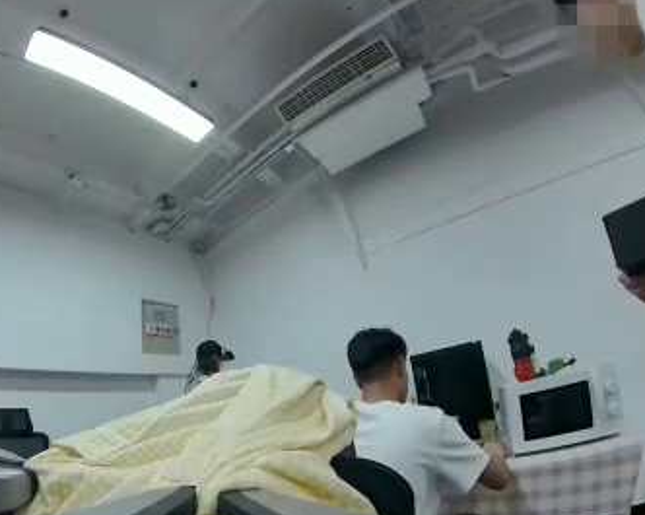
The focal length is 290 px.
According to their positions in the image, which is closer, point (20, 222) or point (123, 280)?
point (20, 222)

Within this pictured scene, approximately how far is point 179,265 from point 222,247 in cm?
54.9

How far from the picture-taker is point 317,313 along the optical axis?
260.1 cm

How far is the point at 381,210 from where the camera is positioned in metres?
2.598

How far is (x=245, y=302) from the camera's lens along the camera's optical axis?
3013mm

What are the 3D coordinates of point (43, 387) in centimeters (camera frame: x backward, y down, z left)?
(-140.2, 90.5, 209.3)

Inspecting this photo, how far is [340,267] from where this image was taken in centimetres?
262.6

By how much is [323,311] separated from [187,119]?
5.924 ft

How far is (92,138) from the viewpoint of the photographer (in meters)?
2.012

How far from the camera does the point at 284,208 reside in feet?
10.111

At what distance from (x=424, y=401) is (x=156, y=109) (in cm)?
232.4

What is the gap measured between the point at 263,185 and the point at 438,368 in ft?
7.738

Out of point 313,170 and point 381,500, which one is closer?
point 381,500

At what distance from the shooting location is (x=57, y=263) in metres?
1.899

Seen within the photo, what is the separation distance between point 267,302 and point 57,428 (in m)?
2.261

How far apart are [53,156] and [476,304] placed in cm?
345.0

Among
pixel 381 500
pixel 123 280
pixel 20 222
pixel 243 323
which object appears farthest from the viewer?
pixel 243 323

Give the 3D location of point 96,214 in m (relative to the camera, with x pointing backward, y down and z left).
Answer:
(-2.448, -0.578, 2.194)

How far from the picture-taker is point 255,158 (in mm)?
2650

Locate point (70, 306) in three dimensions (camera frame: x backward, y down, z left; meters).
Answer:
(-1.861, 0.298, 2.088)

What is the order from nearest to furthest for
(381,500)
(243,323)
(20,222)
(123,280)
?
(381,500), (20,222), (123,280), (243,323)

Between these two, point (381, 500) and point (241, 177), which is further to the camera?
point (241, 177)

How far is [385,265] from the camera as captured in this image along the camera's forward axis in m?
2.452
